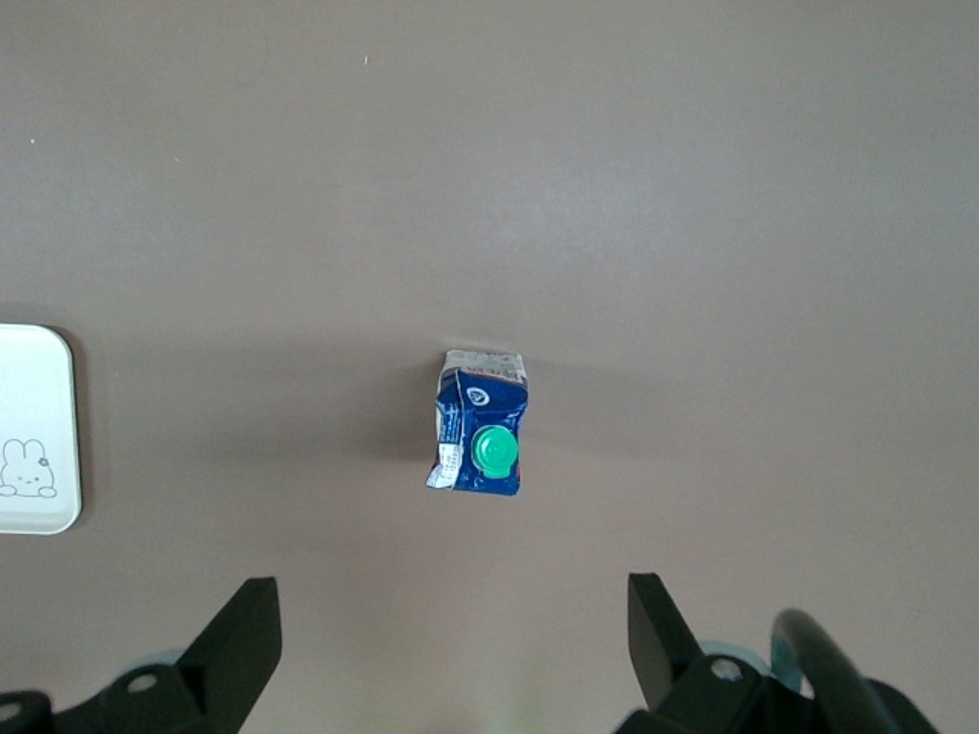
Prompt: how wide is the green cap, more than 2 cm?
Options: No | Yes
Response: Yes

